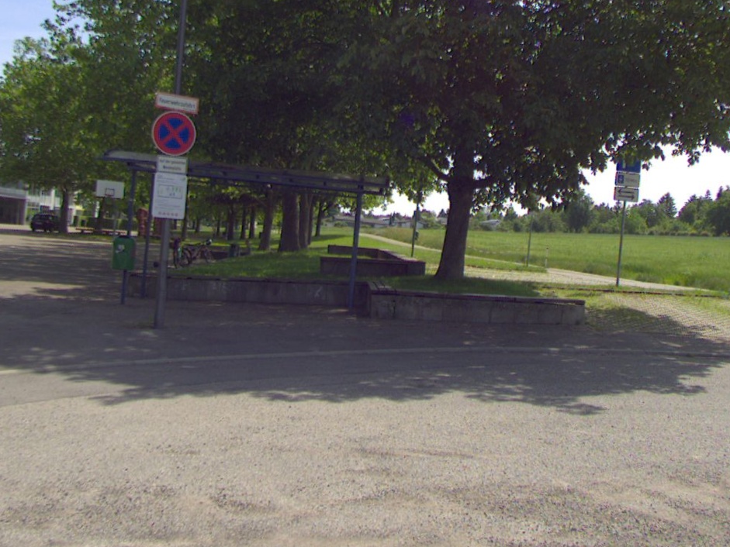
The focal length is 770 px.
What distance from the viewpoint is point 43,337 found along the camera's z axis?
942 centimetres

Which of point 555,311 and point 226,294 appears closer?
point 555,311

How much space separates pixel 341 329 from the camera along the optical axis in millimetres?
11476

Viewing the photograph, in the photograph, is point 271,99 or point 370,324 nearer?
point 370,324

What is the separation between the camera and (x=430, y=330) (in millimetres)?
11678

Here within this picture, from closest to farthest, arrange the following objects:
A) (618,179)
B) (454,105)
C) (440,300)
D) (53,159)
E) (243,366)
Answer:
(243,366), (454,105), (440,300), (618,179), (53,159)

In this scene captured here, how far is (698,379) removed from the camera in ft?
28.7

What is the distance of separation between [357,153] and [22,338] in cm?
1153

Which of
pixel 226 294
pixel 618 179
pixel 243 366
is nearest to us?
pixel 243 366

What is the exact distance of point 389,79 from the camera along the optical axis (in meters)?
11.3

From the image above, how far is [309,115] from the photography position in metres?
13.1

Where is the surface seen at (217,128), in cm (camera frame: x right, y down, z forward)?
(-247, -235, 1274)

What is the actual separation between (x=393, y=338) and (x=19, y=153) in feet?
174

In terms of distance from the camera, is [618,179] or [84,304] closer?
[84,304]

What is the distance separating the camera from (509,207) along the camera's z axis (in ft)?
64.8

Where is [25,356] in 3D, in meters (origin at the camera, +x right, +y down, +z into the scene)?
(-3.74, 0.88, 8.39)

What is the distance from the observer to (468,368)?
902cm

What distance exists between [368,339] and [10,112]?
4827 cm

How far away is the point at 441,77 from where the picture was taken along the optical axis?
12.0 m

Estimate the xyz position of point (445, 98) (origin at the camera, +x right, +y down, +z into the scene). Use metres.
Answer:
(1.25, -2.61, 11.91)

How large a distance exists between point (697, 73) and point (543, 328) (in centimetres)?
428

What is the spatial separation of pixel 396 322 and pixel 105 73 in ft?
44.7

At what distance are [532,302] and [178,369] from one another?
6776 mm
